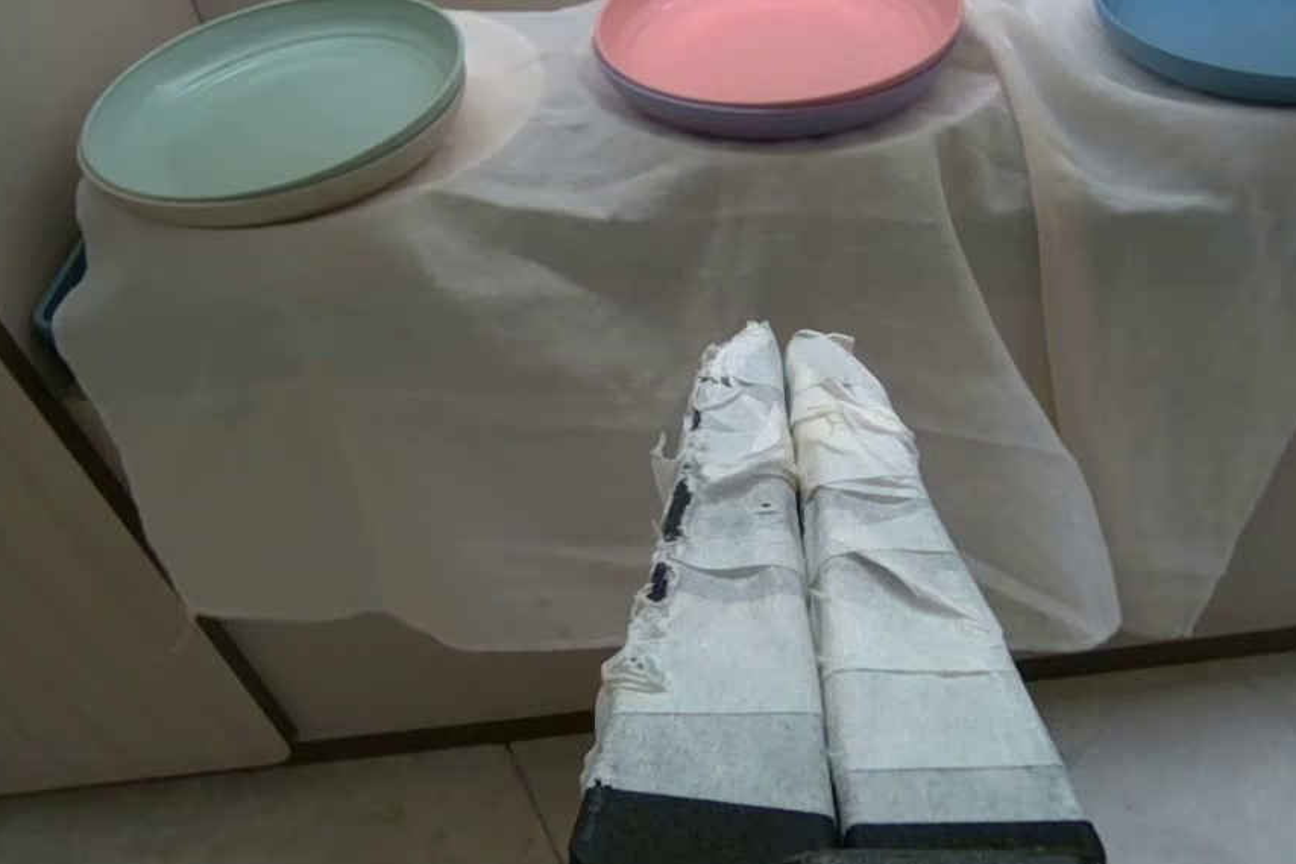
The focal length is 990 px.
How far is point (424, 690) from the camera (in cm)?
74.5
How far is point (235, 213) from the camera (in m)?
0.455
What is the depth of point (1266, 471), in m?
0.596
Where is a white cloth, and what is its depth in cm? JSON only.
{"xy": [384, 377], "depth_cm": 46.8}
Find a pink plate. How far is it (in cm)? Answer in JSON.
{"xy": [776, 20], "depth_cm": 56.2}
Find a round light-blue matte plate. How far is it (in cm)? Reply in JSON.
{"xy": [1281, 12], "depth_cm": 55.4}
